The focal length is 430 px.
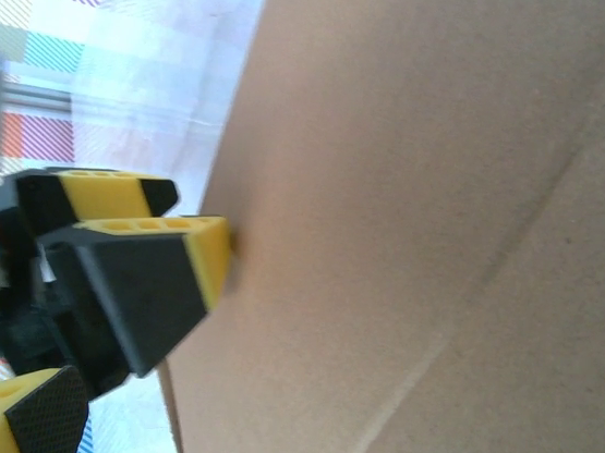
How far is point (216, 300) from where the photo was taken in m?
0.174

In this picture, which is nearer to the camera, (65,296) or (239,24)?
(65,296)

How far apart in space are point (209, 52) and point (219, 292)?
0.750ft

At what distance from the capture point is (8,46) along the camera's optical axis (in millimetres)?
646

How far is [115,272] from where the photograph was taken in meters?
0.143

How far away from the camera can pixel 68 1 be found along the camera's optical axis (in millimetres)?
589

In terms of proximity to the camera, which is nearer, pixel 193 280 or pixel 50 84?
pixel 193 280

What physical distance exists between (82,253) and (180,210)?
0.239 meters

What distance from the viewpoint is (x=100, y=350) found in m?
0.156

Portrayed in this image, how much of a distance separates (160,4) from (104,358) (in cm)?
37.7

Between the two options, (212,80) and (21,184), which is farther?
(212,80)

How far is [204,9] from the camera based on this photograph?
1.113 ft

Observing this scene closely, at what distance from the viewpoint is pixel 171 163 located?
388 millimetres

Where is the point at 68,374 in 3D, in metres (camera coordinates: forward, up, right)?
(0.086, -0.031, -0.048)

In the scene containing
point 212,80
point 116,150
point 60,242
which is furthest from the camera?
point 116,150

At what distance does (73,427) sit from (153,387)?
0.370m

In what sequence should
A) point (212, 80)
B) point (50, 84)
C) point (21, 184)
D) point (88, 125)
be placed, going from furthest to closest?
point (50, 84) → point (88, 125) → point (212, 80) → point (21, 184)

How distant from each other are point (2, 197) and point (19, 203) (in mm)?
15

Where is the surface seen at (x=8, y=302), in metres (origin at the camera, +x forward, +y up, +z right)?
(0.148, -0.027, -0.106)

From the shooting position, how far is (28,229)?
0.172 m

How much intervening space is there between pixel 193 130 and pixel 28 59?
1.728ft

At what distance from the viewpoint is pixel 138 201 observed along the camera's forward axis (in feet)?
0.787

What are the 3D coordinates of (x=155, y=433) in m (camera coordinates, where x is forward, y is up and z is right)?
(0.418, -0.207, -0.147)
